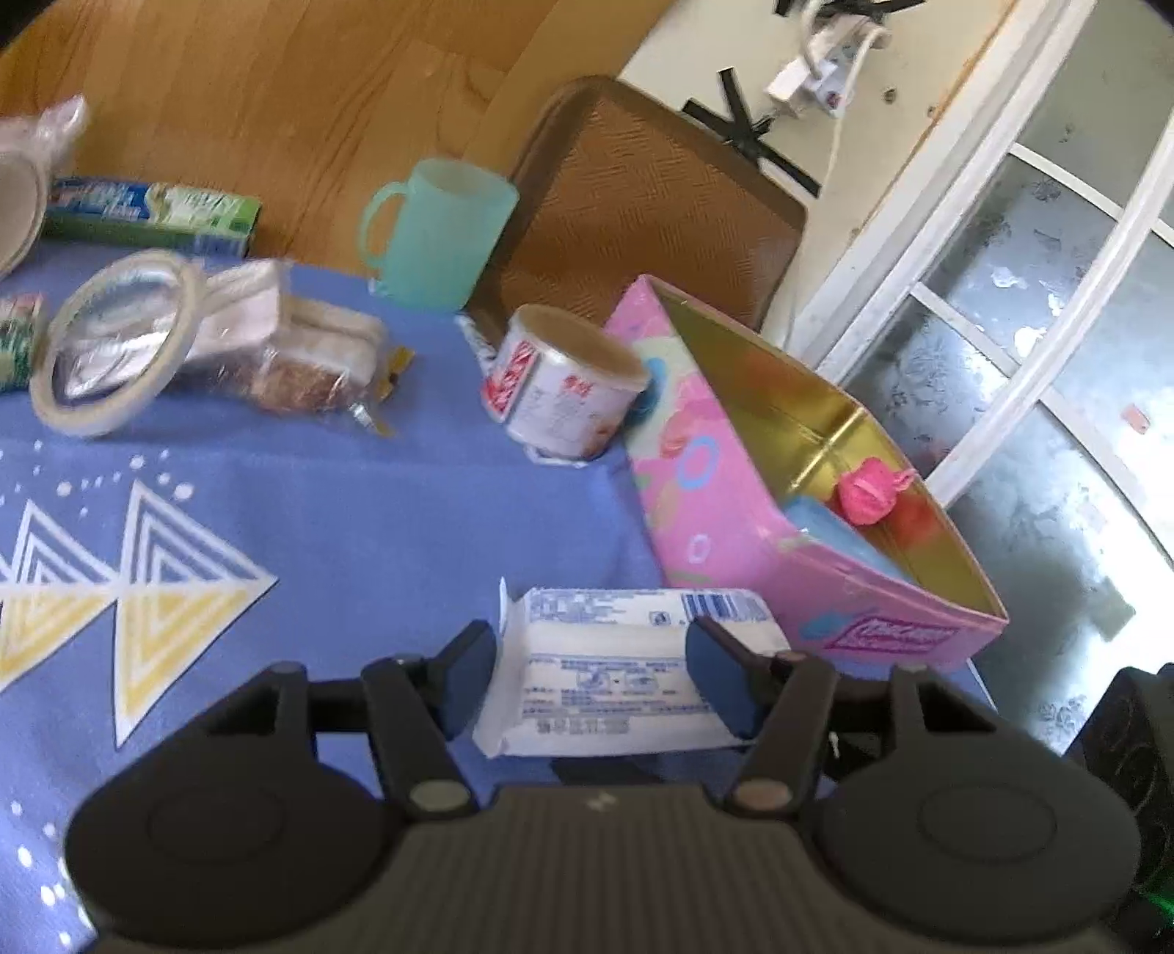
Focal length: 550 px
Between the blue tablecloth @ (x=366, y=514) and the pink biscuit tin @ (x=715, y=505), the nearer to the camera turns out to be the blue tablecloth.
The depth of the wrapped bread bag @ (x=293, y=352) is 0.194 meters.
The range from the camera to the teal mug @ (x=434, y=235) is 0.328 meters.
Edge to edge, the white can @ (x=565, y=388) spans 0.078 meters.
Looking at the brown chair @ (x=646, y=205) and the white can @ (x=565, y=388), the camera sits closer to the white can.
